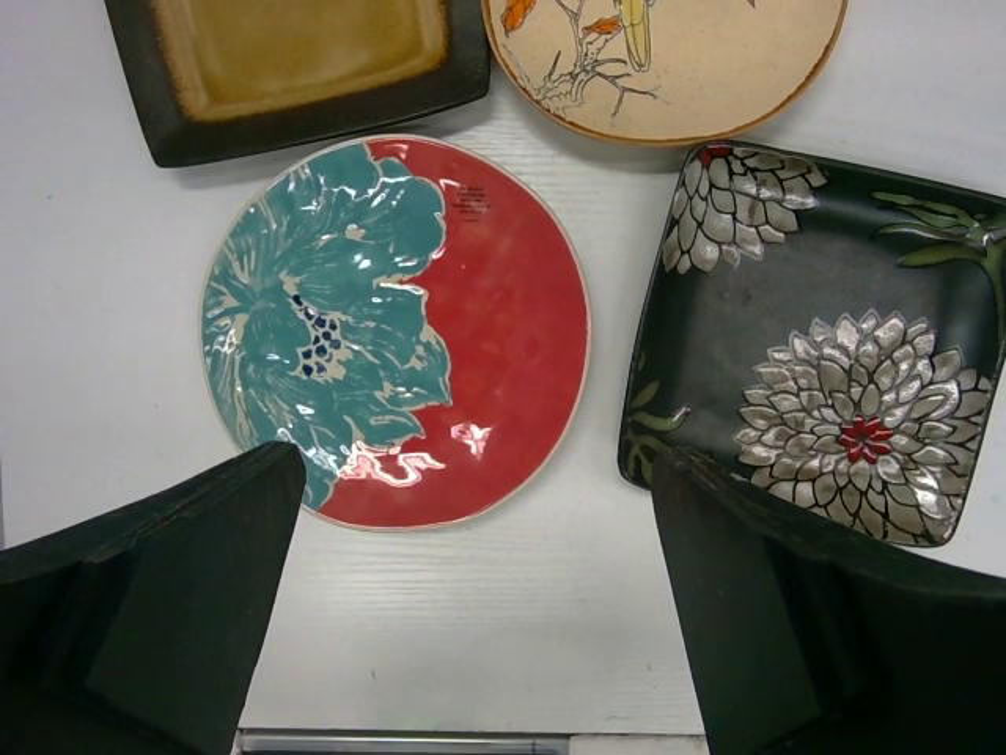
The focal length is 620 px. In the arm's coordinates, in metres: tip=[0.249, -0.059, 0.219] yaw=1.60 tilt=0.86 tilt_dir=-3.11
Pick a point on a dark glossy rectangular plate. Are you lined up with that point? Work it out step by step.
Dark glossy rectangular plate: at (818, 346)
Going straight down, the gripper lands at: (487, 412)
Error right in the image ≈ 0.185 m
Error up in the image ≈ 0.038 m
Image right, in the arm's axes = (cos(yaw), sin(yaw)) = (cos(1.60), sin(1.60)) = (-0.029, 1.000)
Image up, in the arm's axes = (-sin(yaw), cos(yaw)) = (-1.000, -0.029)
Move = error right × image right + error up × image up = 0.185 × (-0.029, 1.000) + 0.038 × (-1.000, -0.029) = (-0.043, 0.184) m
Goal = tip + move = (0.249, -0.059) + (-0.043, 0.184) = (0.206, 0.125) m
Length of the move = √((-0.043)² + 0.184²) = 0.189 m
Lined up (within 0.02 m)? 0.189 ≥ 0.02, so no
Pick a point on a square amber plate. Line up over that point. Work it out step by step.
Square amber plate: at (299, 55)
Going straight down, the gripper lands at: (487, 412)
Error right in the image ≈ -0.107 m
Error up in the image ≈ 0.198 m
Image right, in the arm's axes = (cos(yaw), sin(yaw)) = (cos(1.60), sin(1.60)) = (-0.029, 1.000)
Image up, in the arm's axes = (-sin(yaw), cos(yaw)) = (-1.000, -0.029)
Move = error right × image right + error up × image up = -0.107 × (-0.029, 1.000) + 0.198 × (-1.000, -0.029) = (-0.195, -0.113) m
Goal = tip + move = (0.249, -0.059) + (-0.195, -0.113) = (0.054, -0.172) m
Length of the move = √((-0.195)² + (-0.113)²) = 0.225 m
Lined up before moving (within 0.02 m)? 0.225 ≥ 0.02, so no
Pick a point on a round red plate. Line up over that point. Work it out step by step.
Round red plate: at (393, 331)
Going straight down, the gripper lands at: (487, 412)
Error right in the image ≈ -0.054 m
Error up in the image ≈ 0.045 m
Image right, in the arm's axes = (cos(yaw), sin(yaw)) = (cos(1.60), sin(1.60)) = (-0.029, 1.000)
Image up, in the arm's axes = (-sin(yaw), cos(yaw)) = (-1.000, -0.029)
Move = error right × image right + error up × image up = -0.054 × (-0.029, 1.000) + 0.045 × (-1.000, -0.029) = (-0.043, -0.055) m
Goal = tip + move = (0.249, -0.059) + (-0.043, -0.055) = (0.206, -0.114) m
Length of the move = √((-0.043)² + (-0.055)²) = 0.070 m
Lined up before moving (within 0.02 m)? 0.070 ≥ 0.02, so no
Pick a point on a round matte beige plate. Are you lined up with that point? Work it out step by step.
Round matte beige plate: at (676, 63)
Going straight down, the gripper lands at: (487, 412)
Error right in the image ≈ 0.103 m
Error up in the image ≈ 0.193 m
Image right, in the arm's axes = (cos(yaw), sin(yaw)) = (cos(1.60), sin(1.60)) = (-0.029, 1.000)
Image up, in the arm's axes = (-sin(yaw), cos(yaw)) = (-1.000, -0.029)
Move = error right × image right + error up × image up = 0.103 × (-0.029, 1.000) + 0.193 × (-1.000, -0.029) = (-0.196, 0.097) m
Goal = tip + move = (0.249, -0.059) + (-0.196, 0.097) = (0.053, 0.038) m
Length of the move = √((-0.196)² + 0.097²) = 0.219 m
Lined up (within 0.02 m)? 0.219 ≥ 0.02, so no
